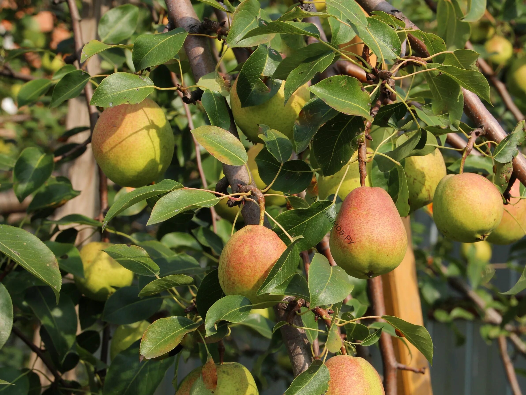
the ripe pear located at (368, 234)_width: 6.6 centimetres
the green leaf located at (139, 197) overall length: 6.9 centimetres
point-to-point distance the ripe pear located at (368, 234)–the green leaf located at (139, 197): 19.8 centimetres
